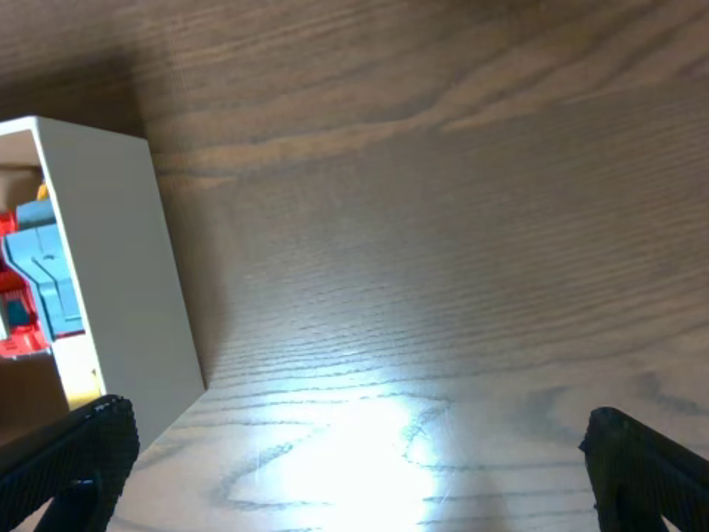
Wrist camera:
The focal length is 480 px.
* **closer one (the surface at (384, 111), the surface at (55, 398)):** surface at (384, 111)
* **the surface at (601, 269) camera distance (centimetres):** 30.4
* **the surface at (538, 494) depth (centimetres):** 33.0
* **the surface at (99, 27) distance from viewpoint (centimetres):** 32.0
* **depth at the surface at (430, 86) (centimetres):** 30.1
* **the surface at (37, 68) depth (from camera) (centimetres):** 32.9
